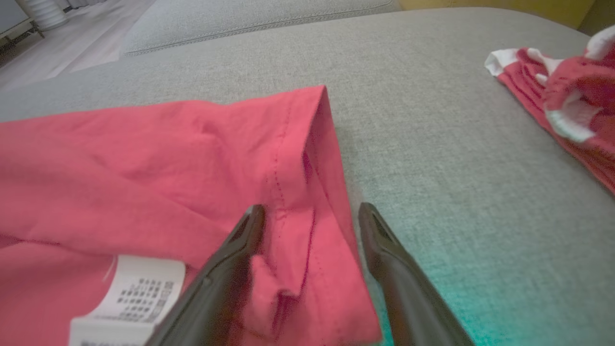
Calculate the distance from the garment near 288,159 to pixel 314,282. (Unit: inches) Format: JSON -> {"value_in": 2}
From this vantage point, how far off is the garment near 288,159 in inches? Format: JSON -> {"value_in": 4}
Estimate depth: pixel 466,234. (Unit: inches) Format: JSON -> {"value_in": 4}
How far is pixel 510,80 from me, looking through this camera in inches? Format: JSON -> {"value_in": 5}
